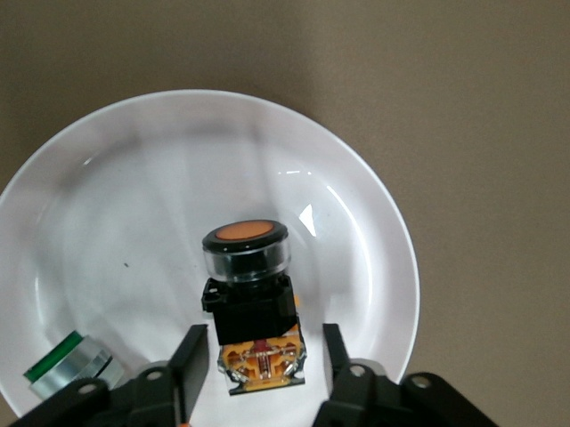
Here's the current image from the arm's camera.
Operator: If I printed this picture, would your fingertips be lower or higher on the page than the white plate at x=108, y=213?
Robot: Lower
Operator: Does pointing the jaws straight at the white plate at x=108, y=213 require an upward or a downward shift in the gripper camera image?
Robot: Up
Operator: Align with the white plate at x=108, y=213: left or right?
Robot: Left
